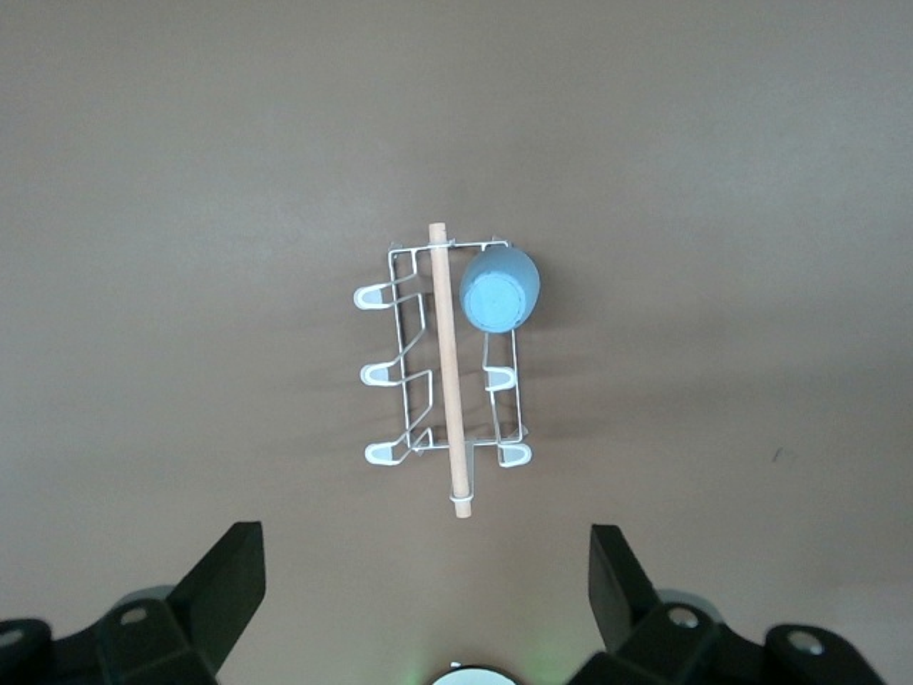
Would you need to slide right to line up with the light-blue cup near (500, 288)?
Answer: Yes
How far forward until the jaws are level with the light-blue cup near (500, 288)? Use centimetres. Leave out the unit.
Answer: 30.2
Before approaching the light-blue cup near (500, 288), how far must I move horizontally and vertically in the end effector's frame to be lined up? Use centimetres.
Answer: right 4.2; up 8.5
